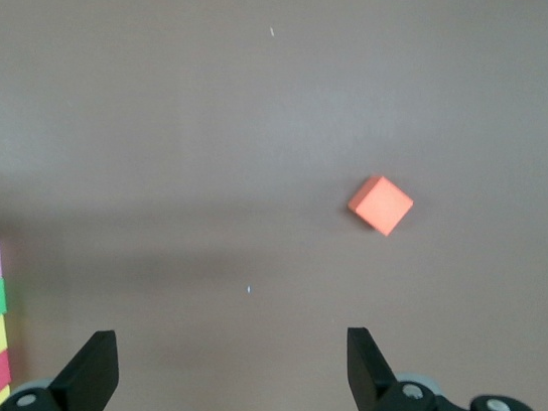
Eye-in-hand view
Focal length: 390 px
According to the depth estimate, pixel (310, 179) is 0.619 m from the camera.
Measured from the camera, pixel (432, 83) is 0.605 m away.
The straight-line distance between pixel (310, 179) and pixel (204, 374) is 0.368 m.
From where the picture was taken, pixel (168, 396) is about 0.657 m away.
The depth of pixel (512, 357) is 0.657 m.
